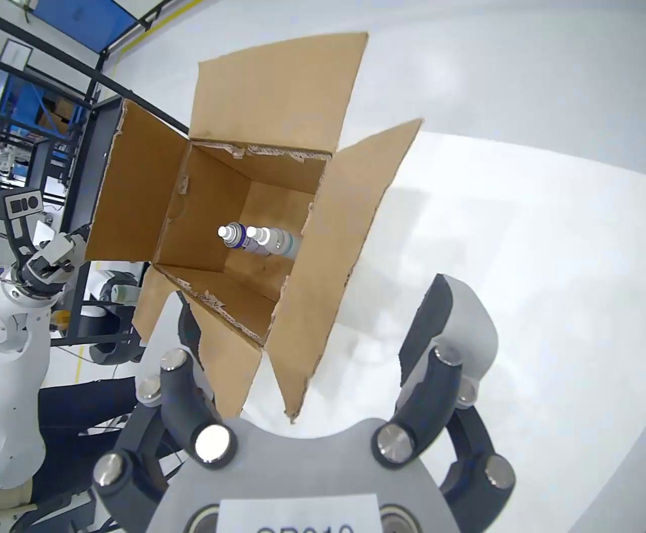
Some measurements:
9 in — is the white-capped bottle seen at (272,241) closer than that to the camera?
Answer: no
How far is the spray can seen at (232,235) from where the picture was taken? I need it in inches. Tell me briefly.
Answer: That's 15.7 in.
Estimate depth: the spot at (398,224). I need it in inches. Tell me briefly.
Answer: Somewhere near 14.6 in.
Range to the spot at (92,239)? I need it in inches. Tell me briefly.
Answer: Approximately 14.0 in.
